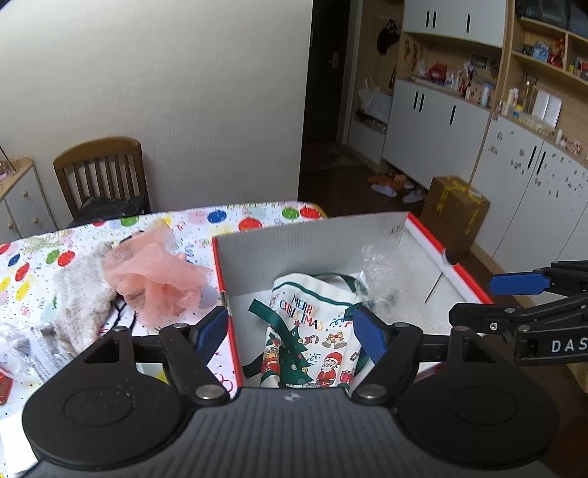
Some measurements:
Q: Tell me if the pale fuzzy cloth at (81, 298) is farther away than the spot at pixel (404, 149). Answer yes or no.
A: no
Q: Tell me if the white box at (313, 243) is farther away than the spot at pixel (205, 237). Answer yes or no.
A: no
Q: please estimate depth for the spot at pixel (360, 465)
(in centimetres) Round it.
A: 4 centimetres
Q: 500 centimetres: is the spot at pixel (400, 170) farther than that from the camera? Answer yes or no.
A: no
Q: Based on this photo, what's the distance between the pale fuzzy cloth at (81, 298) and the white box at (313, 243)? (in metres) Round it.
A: 0.37 metres
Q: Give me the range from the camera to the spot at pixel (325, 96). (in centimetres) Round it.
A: 263 centimetres
